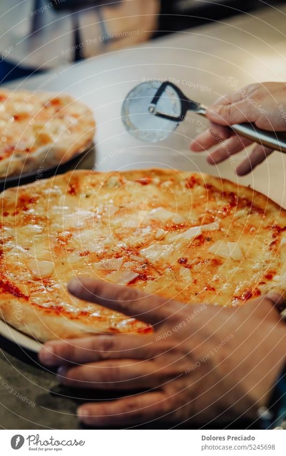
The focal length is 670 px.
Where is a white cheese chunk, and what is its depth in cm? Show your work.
Location: (165, 216)
Opposite edges: (147, 213), (184, 219)
Apparent size = √((184 - 147)² + (219 - 213)²) = 37 px
Actual size ≈ 3.5 cm
Depth = focal length × actual size / apparent size = 670 × 3.5 / 37 = 63.4 cm
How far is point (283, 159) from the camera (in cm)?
67.8
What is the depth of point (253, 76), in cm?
70.4
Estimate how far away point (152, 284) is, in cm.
57.5
